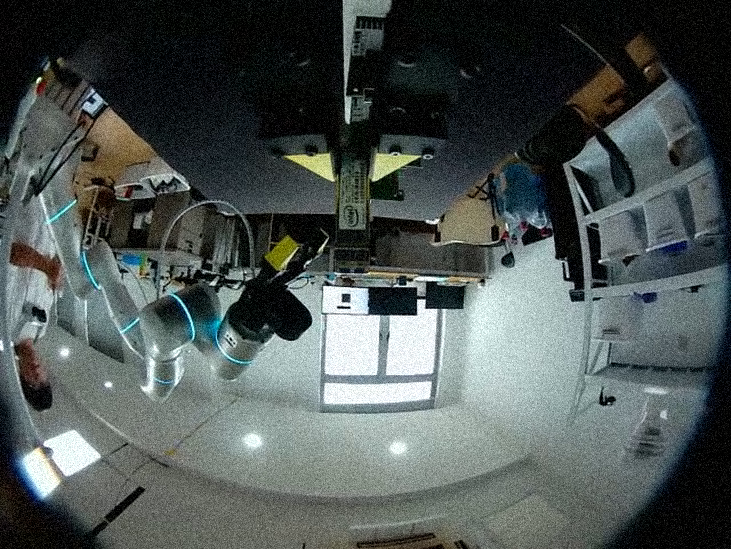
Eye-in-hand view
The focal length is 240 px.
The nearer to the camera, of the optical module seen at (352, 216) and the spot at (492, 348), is the optical module seen at (352, 216).
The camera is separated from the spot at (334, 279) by 273 cm.
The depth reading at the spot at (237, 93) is 23 cm.
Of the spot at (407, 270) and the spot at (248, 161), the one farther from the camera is the spot at (407, 270).
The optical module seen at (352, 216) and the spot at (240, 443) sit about 267 cm from each other.
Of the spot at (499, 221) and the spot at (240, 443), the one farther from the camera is the spot at (240, 443).
